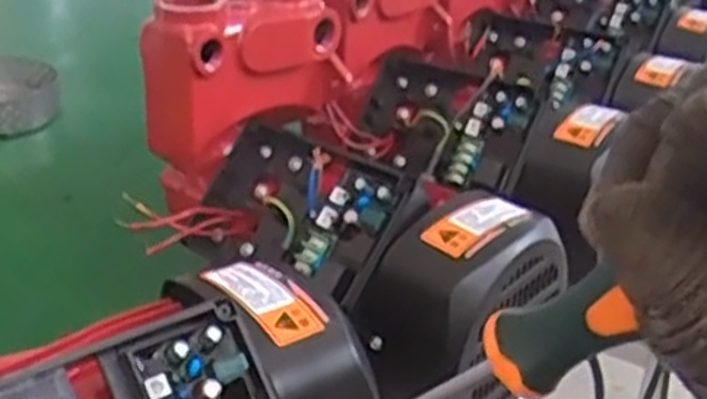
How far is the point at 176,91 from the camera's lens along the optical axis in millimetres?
527

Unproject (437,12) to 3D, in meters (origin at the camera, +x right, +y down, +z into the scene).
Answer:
(0.063, -0.141, 0.705)

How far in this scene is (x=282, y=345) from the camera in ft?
1.281

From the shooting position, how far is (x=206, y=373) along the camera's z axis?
1.186 feet

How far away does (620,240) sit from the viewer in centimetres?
18.9

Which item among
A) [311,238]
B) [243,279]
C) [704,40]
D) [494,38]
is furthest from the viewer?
[704,40]

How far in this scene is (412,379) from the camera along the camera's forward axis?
47.8 cm

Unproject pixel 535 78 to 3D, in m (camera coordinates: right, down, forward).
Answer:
(0.146, -0.097, 0.746)

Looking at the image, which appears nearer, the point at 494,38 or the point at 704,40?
the point at 494,38

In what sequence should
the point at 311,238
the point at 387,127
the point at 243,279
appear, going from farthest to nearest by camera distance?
the point at 387,127 → the point at 311,238 → the point at 243,279

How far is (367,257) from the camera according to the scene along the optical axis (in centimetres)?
47.2

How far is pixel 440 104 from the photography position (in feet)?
2.157

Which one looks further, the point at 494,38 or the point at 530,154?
the point at 494,38

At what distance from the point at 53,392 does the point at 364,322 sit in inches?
6.87

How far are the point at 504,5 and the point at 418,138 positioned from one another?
9.92 inches

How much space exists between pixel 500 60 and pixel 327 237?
33.2 cm

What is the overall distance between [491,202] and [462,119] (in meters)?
0.134

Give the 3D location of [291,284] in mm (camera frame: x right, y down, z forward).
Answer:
(-28, 39, 422)

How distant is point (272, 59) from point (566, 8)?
1.425 feet

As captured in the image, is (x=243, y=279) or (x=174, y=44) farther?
(x=174, y=44)

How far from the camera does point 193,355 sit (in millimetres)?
365

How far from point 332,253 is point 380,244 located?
0.094ft

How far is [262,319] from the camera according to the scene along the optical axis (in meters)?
0.400
